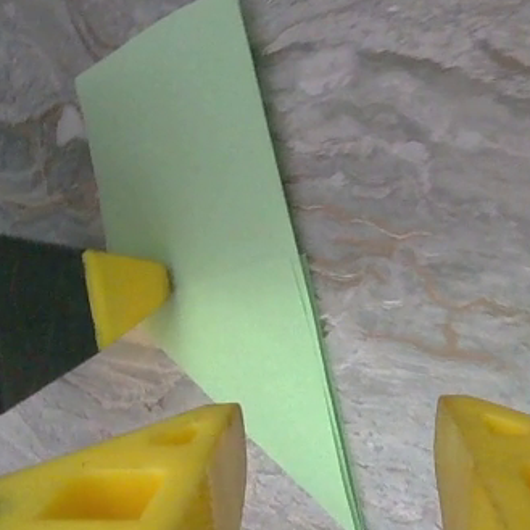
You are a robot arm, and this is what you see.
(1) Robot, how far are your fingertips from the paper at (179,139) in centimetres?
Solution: 17.4 centimeters
